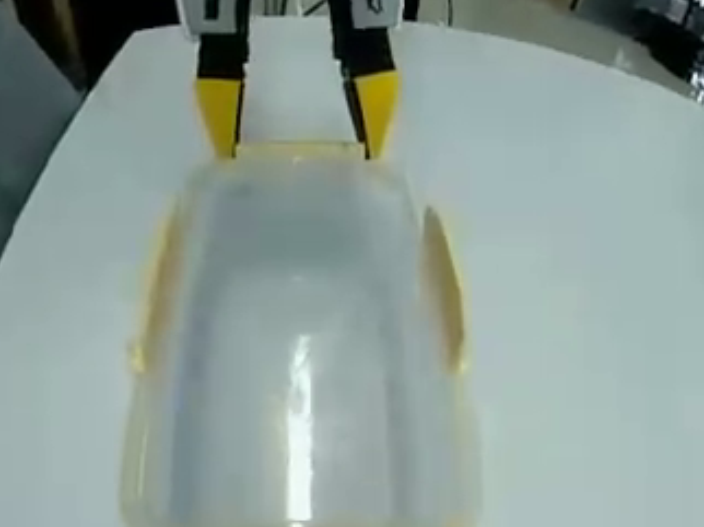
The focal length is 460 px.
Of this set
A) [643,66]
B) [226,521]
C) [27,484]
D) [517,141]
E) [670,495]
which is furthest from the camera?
[643,66]

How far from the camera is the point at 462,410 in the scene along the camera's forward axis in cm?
22.6

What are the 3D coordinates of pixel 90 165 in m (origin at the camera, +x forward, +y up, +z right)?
(0.330, 0.090, -0.210)

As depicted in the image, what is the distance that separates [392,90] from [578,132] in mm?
337

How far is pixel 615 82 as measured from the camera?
0.601m

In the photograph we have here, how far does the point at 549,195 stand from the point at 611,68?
0.485 meters

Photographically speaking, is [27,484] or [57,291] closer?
[27,484]

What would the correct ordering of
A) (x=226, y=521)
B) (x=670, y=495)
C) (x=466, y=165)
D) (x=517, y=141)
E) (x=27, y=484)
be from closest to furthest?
(x=226, y=521)
(x=27, y=484)
(x=670, y=495)
(x=466, y=165)
(x=517, y=141)

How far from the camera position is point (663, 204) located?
1.289 ft

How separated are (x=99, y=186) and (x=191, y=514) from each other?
0.263m

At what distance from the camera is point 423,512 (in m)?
0.168

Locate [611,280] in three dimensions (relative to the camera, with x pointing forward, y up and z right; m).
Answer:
(0.306, -0.005, 0.194)

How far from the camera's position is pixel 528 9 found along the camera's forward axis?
138.07 inches

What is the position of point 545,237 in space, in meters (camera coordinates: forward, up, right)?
(0.323, 0.024, 0.145)

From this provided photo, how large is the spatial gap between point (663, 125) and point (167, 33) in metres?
0.692

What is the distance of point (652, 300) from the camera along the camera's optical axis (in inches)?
11.87

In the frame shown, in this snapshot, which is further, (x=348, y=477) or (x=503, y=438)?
(x=503, y=438)

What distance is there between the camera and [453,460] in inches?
8.11

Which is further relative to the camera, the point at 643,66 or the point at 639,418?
the point at 643,66

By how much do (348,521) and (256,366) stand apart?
0.079 m

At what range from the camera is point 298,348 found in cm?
20.5

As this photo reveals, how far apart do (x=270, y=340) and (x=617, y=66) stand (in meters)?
3.911

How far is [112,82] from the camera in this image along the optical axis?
0.430 metres
